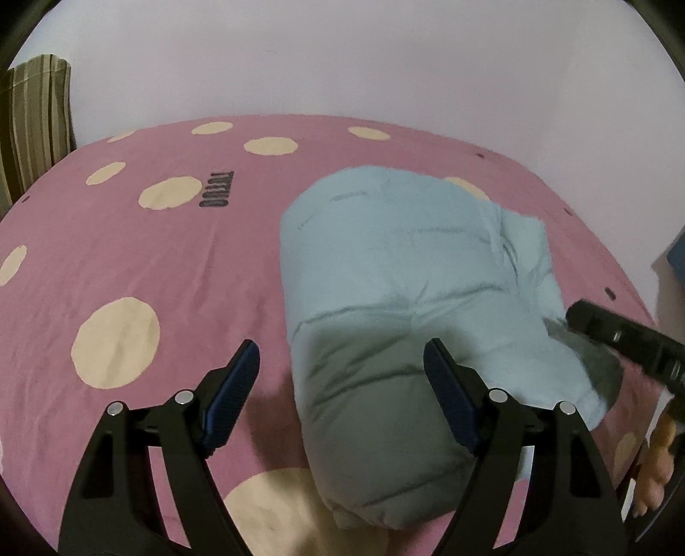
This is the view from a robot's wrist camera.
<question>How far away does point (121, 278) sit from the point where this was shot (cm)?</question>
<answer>I'd estimate 20.4 centimeters.</answer>
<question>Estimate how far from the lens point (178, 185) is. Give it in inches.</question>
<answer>It's roughly 13.0 inches from the lens.</answer>
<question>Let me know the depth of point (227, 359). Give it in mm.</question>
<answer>Close to 178 millimeters.</answer>
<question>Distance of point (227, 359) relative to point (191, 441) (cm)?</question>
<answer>Straight line: 13.8 centimeters.</answer>
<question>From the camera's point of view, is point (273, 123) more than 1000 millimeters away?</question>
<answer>No</answer>
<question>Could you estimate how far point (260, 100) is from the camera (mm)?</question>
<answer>It's about 608 millimeters away.</answer>
